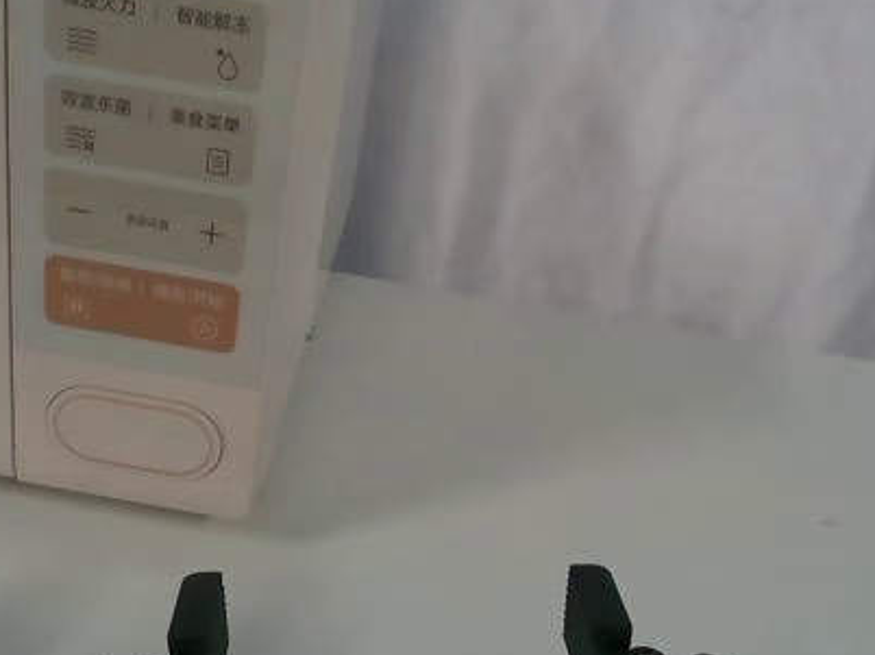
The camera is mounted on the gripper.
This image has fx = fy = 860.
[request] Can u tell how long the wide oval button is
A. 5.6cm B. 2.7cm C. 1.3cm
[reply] A
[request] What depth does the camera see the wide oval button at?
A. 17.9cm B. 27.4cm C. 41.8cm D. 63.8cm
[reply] B
